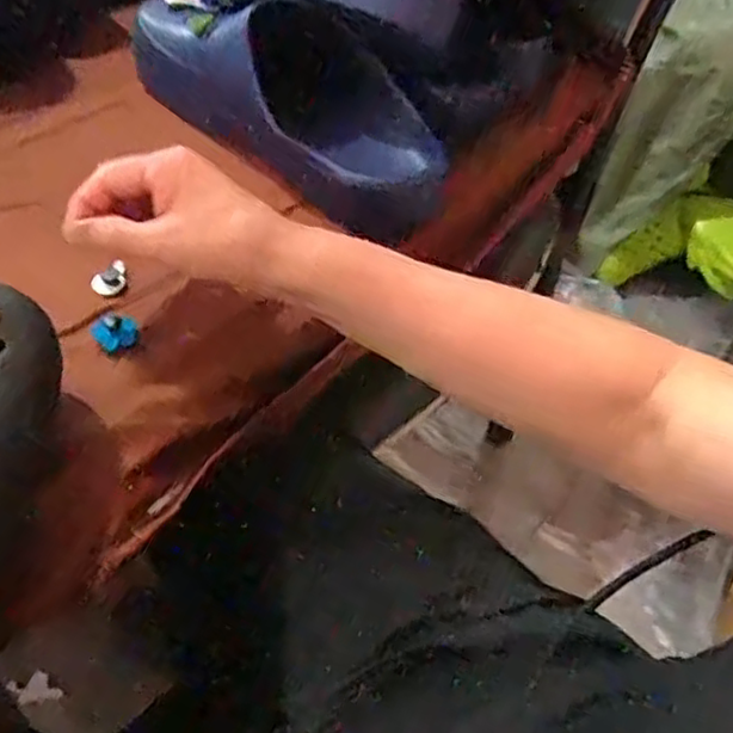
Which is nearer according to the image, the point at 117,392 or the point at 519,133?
the point at 117,392

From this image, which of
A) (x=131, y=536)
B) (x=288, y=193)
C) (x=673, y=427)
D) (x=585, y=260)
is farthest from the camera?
(x=585, y=260)

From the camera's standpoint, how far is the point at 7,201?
1.726 feet

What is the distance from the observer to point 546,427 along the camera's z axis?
41.2 centimetres

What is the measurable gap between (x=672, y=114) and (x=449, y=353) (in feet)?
3.570

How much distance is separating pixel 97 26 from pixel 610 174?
3.132 feet

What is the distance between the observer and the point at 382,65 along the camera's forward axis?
56.9 centimetres

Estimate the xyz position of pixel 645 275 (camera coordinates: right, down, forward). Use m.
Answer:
(0.475, -0.155, 1.391)

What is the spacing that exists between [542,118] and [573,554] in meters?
0.630

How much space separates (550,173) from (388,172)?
0.227m

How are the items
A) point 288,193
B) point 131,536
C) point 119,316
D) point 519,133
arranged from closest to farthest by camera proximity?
1. point 131,536
2. point 119,316
3. point 288,193
4. point 519,133

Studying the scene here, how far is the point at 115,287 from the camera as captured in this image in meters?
0.481

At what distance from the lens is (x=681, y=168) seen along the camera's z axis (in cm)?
137.8

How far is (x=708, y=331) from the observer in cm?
142.7

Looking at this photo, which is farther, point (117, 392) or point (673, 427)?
point (117, 392)

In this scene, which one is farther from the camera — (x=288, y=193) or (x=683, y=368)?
(x=288, y=193)

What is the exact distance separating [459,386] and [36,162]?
34.6cm

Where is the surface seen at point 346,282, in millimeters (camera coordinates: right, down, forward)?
(-11, -42, 401)

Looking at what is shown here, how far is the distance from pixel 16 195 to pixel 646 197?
115.5 centimetres

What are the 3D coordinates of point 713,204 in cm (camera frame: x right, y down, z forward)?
(59.9, -27.9, 142.2)

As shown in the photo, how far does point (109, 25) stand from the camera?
0.700 meters

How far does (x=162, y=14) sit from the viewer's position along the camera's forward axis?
0.618 meters

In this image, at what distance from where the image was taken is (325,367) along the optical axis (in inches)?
19.78
